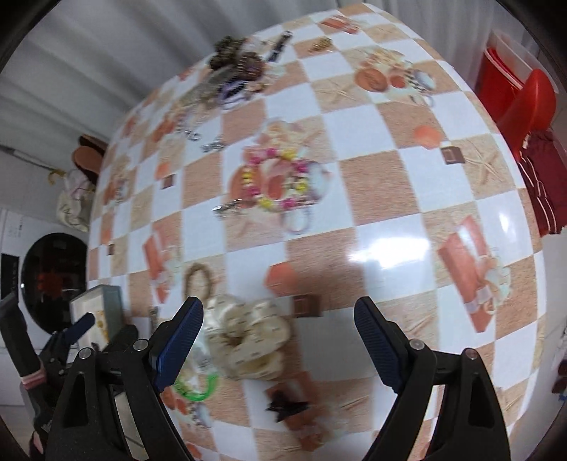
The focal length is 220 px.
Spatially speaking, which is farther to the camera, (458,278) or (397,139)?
(397,139)

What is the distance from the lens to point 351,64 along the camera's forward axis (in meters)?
0.211

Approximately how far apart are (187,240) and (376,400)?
0.868 ft

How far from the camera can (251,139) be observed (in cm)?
23.9

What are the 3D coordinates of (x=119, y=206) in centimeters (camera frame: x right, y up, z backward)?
(-29.7, 6.7, -32.7)

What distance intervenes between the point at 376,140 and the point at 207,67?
0.389 meters

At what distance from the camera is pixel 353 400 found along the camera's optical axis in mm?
152

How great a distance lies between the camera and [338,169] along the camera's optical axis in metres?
0.195

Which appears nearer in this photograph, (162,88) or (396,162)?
(396,162)

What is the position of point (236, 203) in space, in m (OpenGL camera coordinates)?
(-0.044, 0.042, -0.229)

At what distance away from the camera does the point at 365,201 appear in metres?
0.182

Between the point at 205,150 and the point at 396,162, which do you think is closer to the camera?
the point at 396,162

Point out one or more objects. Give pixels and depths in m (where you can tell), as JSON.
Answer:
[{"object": "red chair", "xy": [528, 106]}, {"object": "tray", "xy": [96, 312], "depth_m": 0.305}, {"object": "cream scrunchie", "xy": [248, 340], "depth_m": 0.157}]

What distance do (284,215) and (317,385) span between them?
0.165 meters

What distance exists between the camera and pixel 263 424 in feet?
0.571

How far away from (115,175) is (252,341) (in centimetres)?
45.0

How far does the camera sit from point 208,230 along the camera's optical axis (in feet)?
0.775

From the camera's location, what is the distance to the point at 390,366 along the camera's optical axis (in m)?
0.066
